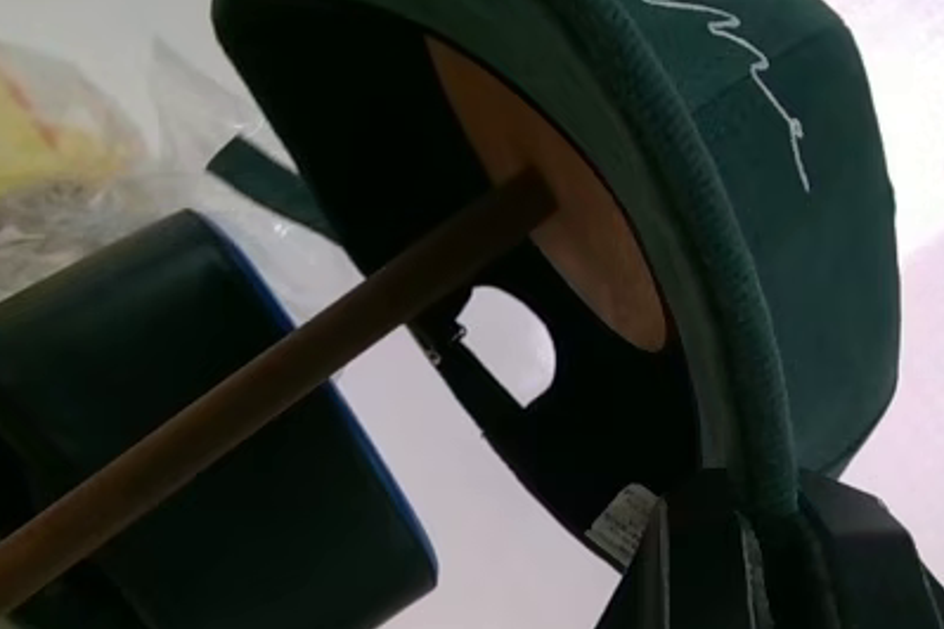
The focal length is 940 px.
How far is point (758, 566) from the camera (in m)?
0.077
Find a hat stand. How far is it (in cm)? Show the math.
Location: (214, 438)
Edge pixels: (176, 413), (212, 463)
Size in pixels = √((212 − 176)² + (463 − 413)²) = 62 px
Real size ≈ 1.2 cm
Distance from the camera = focal length × real size ÷ size in pixels = 940 × 1.2 ÷ 62 = 18.2 cm
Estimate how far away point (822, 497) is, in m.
0.086
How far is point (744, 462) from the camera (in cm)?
8.6
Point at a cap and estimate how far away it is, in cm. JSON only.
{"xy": [637, 131], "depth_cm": 7.9}
